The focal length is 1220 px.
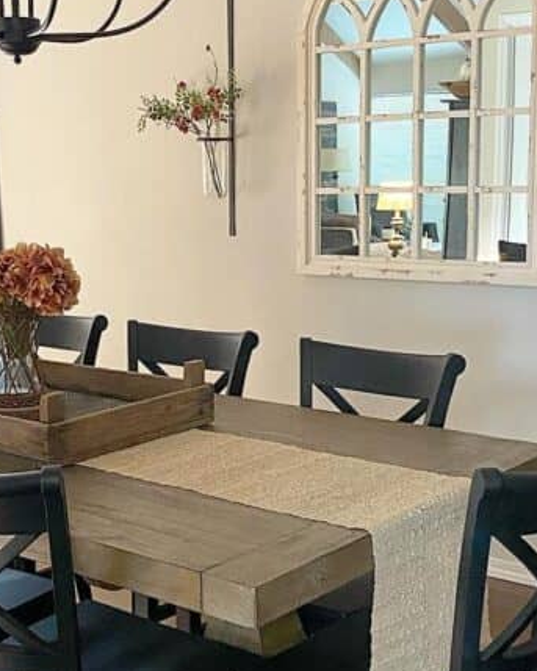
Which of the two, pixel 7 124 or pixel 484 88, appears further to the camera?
pixel 7 124

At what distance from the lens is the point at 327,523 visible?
6.99 feet

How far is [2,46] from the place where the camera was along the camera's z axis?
2746 mm

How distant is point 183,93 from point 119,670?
2.83m

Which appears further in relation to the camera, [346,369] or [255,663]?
[346,369]

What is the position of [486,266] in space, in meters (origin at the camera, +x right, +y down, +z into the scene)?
(0.69, -0.22, 3.99)

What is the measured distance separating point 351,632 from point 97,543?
64 centimetres

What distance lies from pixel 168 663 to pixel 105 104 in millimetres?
3180

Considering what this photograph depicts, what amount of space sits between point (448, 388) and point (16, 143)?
118 inches

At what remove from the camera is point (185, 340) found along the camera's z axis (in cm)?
349

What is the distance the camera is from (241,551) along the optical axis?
6.53 ft

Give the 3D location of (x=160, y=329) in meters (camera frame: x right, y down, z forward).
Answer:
(-0.32, -0.02, 3.53)

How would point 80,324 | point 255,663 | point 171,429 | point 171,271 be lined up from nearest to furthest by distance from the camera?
1. point 255,663
2. point 171,429
3. point 80,324
4. point 171,271

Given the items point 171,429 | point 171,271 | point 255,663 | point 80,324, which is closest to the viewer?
point 255,663

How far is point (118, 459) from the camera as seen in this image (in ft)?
8.31

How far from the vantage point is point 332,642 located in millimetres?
2372

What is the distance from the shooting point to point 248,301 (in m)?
4.63

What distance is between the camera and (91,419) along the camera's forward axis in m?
2.54

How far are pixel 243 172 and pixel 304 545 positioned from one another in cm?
272

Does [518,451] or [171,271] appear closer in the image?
[518,451]

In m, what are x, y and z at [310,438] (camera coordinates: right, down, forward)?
(0.09, 0.23, 2.75)

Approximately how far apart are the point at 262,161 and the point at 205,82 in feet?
1.30

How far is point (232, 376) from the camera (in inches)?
132
